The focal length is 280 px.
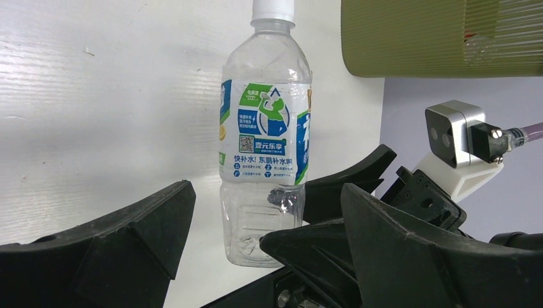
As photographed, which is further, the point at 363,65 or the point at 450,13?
the point at 363,65

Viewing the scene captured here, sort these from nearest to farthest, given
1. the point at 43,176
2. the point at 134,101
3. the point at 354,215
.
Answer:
the point at 354,215, the point at 43,176, the point at 134,101

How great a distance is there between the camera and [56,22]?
22.9 centimetres

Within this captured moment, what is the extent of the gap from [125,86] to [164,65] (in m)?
0.048

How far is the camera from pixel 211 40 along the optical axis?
0.331 m

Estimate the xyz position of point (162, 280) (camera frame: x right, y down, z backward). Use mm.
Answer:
(-45, 49, -110)

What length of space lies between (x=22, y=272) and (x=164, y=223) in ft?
0.199

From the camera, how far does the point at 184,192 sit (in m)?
0.133

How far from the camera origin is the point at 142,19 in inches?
10.80

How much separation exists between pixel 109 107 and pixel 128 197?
92mm

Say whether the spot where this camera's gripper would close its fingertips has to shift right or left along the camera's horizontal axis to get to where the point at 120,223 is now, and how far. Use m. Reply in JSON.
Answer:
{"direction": "left", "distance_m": 0.044}

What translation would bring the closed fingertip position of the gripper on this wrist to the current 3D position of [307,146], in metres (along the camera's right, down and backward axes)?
(0.027, -0.024, -0.038)

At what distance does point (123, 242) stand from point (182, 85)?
0.260 meters

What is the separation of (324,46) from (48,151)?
41.8 cm

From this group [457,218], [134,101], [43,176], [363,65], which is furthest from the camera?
[363,65]

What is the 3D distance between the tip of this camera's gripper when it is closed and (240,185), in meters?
0.043

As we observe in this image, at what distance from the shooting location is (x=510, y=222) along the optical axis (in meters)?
0.576

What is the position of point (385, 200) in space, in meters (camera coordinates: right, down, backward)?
(0.101, 0.040, -0.254)

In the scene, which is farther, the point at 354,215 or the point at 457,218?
the point at 457,218

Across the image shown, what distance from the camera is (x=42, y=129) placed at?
231 mm

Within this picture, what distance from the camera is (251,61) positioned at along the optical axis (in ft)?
0.558

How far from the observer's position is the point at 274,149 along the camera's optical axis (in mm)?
176

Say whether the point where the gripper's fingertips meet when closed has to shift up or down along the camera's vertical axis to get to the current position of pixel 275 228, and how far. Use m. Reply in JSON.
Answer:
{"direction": "down", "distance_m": 0.034}

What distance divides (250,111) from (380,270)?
0.375ft

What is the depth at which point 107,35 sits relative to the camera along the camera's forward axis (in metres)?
0.255

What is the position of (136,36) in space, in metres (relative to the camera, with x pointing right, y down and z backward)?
(-0.137, -0.119, -0.272)

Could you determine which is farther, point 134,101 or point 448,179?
point 134,101
